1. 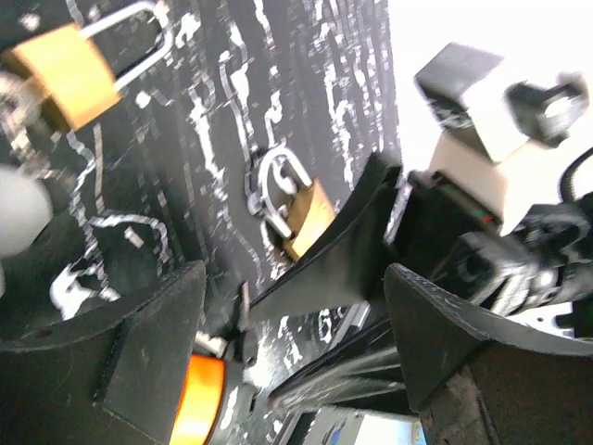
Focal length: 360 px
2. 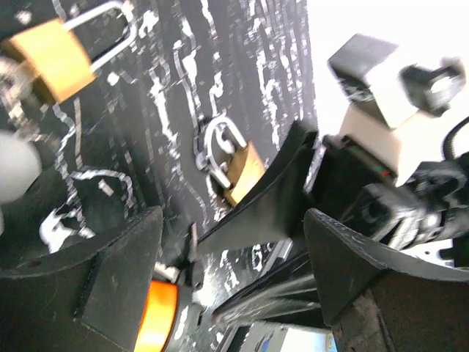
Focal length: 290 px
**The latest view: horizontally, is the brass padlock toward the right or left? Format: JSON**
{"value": "left"}

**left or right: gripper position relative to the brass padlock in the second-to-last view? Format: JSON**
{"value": "right"}

